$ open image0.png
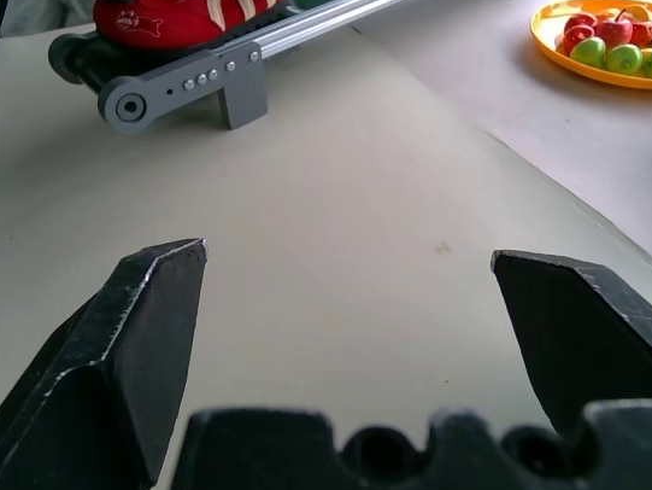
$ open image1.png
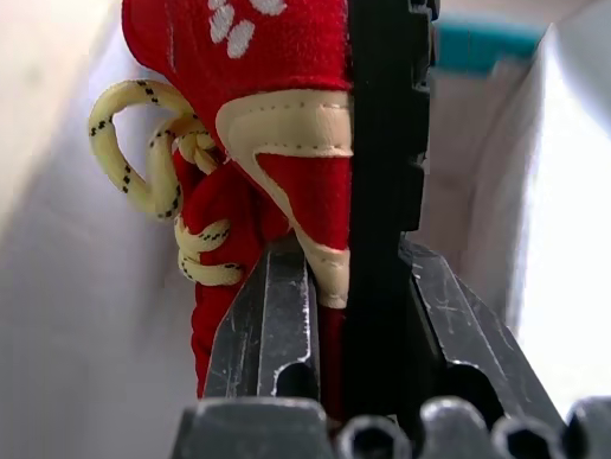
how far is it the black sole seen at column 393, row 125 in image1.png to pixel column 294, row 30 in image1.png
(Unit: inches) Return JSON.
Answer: {"estimate_in": 0.7}
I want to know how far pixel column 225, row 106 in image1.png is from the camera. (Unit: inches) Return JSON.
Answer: {"estimate_in": 2.8}
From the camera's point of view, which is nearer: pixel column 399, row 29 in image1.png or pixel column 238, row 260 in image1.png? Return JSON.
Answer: {"estimate": "pixel column 399, row 29 in image1.png"}
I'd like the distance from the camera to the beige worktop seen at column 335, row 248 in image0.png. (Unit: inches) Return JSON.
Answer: {"estimate_in": 12.6}
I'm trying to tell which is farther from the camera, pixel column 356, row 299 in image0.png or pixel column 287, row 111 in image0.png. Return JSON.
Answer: {"estimate": "pixel column 287, row 111 in image0.png"}
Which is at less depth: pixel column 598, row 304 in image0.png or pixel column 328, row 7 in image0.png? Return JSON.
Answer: {"estimate": "pixel column 598, row 304 in image0.png"}
